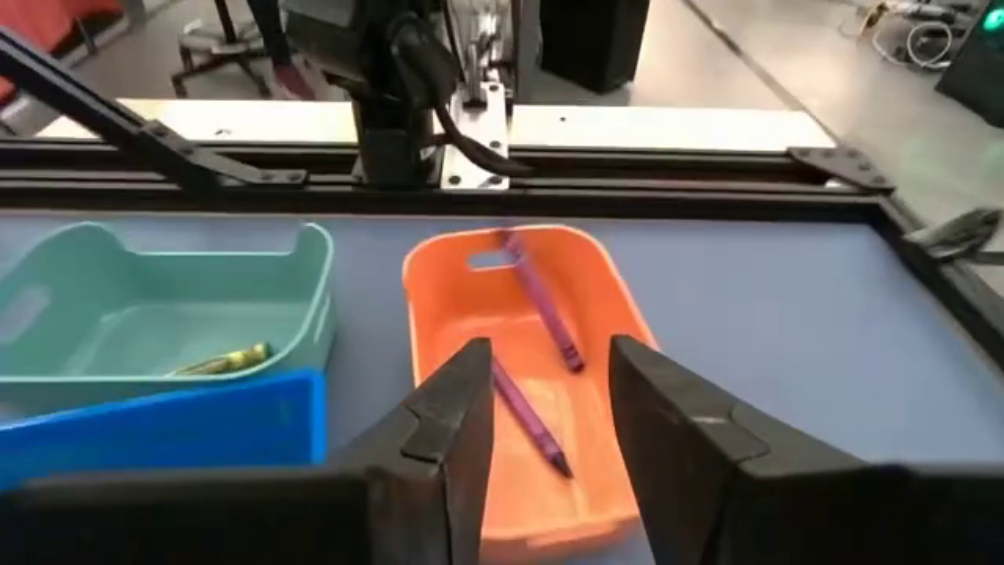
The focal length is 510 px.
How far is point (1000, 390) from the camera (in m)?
0.275
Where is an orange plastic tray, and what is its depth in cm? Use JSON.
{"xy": [576, 526], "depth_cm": 17.2}
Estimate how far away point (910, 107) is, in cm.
244.2
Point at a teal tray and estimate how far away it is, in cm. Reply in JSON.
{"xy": [116, 314], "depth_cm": 29.3}
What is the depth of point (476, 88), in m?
0.488
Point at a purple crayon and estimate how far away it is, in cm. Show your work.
Position in the image: (513, 248)
Edges: (503, 229), (580, 371)
Apparent span = √((580 − 503)² + (371 − 229)²) = 162 px
Real span ≈ 8.7 cm
Depth = focal length × real span / apparent span = 510 × 8.7 / 162 = 27.4 cm
